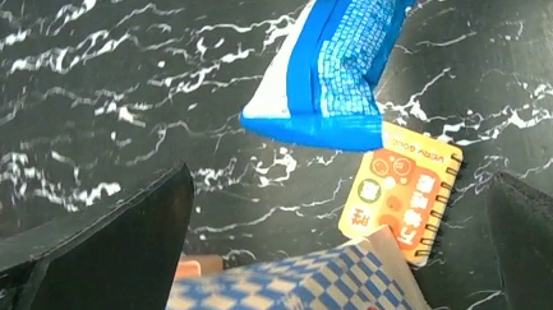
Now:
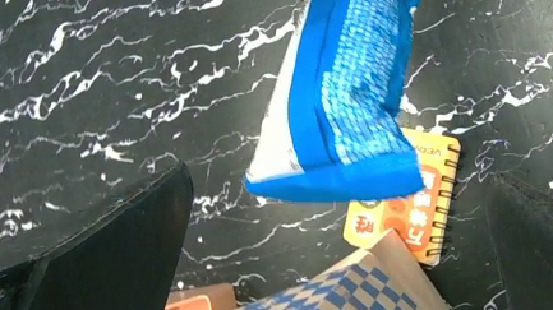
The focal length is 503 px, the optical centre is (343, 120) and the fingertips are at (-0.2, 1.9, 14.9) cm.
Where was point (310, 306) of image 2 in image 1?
[312, 270]
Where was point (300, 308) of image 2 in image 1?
[302, 270]
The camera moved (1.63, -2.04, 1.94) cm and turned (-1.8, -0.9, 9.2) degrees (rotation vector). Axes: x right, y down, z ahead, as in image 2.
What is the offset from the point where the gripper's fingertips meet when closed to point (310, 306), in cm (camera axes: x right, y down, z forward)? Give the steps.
Same point in image 1: (312, 270)
Lens distortion: small
Without the rotation = (312, 270) rotated by (1.8, 0.9, -9.2) degrees = (343, 255)
Parallax in y = 255 - 306 = -51 px
Pixels from centre = 255 - 120 = 135 px
Depth = (focal length · move down - pixels from centre · move ahead) / parallax = (503 · (-2.04) - 135 · 1.94) / (-51) = (-1026.12 - 261.9) / (-51) = -1288.02 / (-51) = 25.3 cm
Right of the camera = (x - centre x) · depth / focal length = (310 - 343) · 25.3 / 503 = -1.7 cm
Down from the camera = (y - centre y) · depth / focal length = (306 - 120) · 25.3 / 503 = 9.4 cm
Offset = (right, down, depth) - fingertips = (-1.7, 9.4, 25.3) - (-0.2, 1.9, 14.9) = (-1.5, 7.5, 10.4) cm
Would closing now pinch that exact spot? no
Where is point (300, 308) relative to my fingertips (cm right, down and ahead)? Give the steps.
Same point in image 1: (302, 270)
Lens distortion: small
Without the rotation = (302, 270) rotated by (1.8, 0.9, -9.2) degrees = (333, 257)
Parallax in y = 257 - 308 = -51 px
Pixels from centre = 257 - 120 = 137 px
Depth = (focal length · move down - pixels from centre · move ahead) / parallax = (503 · (-2.04) - 137 · 1.94) / (-51) = (-1026.12 - 265.78) / (-51) = -1291.9 / (-51) = 25.3 cm
Right of the camera = (x - centre x) · depth / focal length = (300 - 343) · 25.3 / 503 = -2.2 cm
Down from the camera = (y - centre y) · depth / focal length = (308 - 120) · 25.3 / 503 = 9.5 cm
Offset = (right, down, depth) - fingertips = (-2.2, 9.5, 25.3) - (-0.2, 1.9, 14.9) = (-2.0, 7.6, 10.4) cm
Would closing now pinch that exact spot? no
